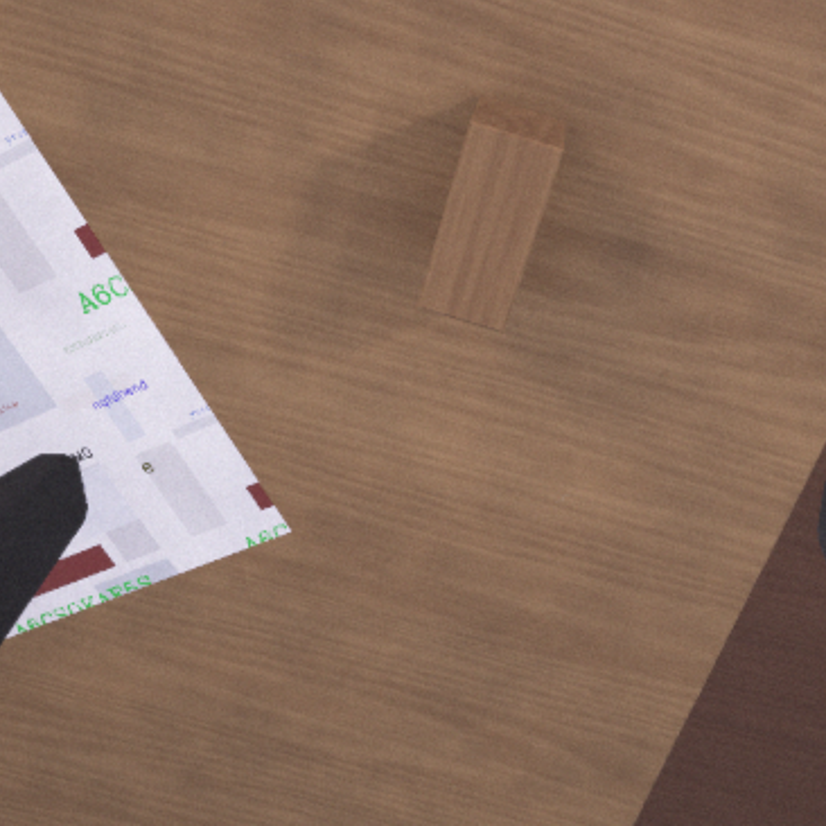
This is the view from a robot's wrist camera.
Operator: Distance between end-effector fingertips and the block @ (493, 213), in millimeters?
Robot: Something like 235 mm.
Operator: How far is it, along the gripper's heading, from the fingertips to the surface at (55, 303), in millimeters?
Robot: Approximately 273 mm.
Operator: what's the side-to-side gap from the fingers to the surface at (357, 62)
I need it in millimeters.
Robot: Looks like 60 mm left.
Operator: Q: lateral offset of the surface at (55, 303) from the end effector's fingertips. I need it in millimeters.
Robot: For the surface at (55, 303): 191 mm left.
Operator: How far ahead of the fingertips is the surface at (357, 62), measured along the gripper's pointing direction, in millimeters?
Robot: The surface at (357, 62): 272 mm.
